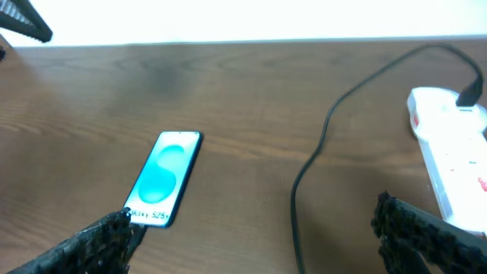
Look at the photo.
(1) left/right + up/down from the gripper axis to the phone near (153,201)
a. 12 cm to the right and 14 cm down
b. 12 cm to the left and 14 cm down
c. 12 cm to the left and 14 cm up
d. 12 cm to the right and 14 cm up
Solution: b
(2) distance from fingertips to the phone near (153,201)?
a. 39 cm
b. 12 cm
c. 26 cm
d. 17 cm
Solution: c
